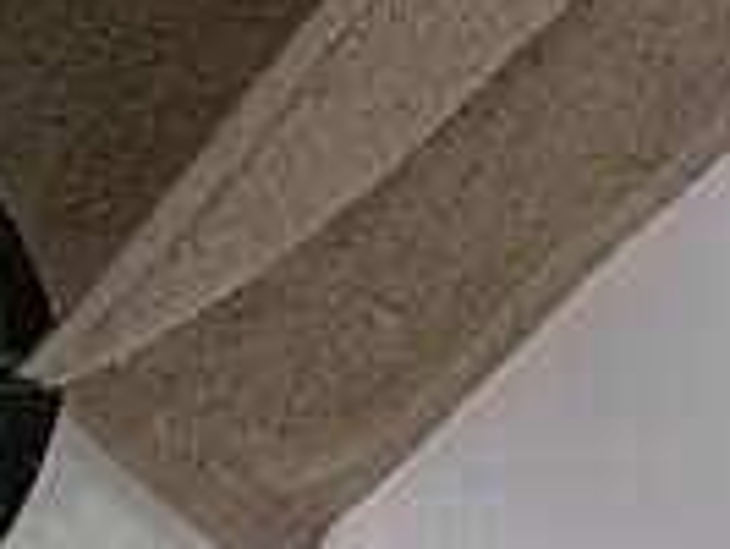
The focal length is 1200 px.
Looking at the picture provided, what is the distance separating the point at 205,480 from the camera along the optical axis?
25.5 centimetres

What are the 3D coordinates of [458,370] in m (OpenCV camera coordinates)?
(0.021, 0.022, 0.267)

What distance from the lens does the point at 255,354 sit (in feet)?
0.82

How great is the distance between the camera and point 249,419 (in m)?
0.25

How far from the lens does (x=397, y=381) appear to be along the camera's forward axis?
0.862 ft

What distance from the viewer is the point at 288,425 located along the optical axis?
257 mm

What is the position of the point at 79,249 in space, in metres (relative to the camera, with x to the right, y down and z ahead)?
(-0.055, -0.004, 0.238)

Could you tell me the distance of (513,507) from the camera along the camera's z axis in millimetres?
290

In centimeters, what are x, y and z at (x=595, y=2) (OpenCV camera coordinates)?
(5.0, -5.8, 25.7)

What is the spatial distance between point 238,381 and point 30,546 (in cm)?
5.7

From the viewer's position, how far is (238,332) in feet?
0.81

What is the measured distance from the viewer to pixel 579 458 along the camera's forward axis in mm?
293

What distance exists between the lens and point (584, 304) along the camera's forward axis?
285mm
